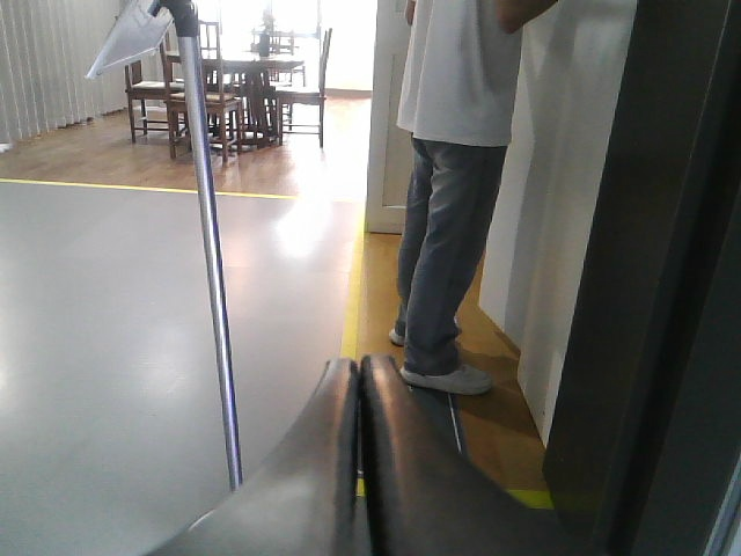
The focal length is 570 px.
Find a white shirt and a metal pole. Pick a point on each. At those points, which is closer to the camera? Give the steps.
White shirt: at (459, 83), depth ≈ 138.0 cm
Metal pole: at (202, 159), depth ≈ 79.8 cm
Compare the depths: 79.8 < 138.0
Answer: metal pole
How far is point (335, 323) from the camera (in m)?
2.109
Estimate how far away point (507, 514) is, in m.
0.065
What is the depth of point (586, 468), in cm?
113.2
